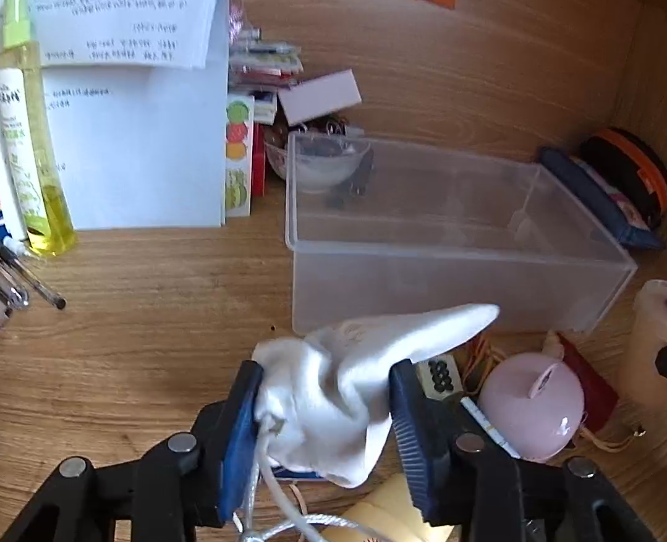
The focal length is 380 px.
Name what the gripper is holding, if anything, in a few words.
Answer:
A white cloth pouch
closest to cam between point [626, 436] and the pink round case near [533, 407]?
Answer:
the pink round case near [533, 407]
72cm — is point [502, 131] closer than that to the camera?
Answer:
yes
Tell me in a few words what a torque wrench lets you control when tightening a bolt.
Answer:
How much torque is applied
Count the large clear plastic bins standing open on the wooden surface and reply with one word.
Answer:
One
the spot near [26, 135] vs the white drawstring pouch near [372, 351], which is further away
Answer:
the spot near [26, 135]
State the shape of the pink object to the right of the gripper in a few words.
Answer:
Round, like a dome
